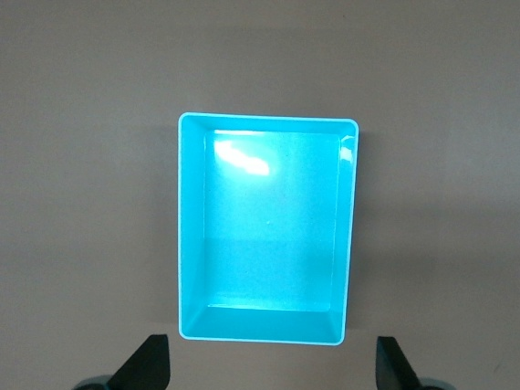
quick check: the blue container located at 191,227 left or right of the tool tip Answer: left
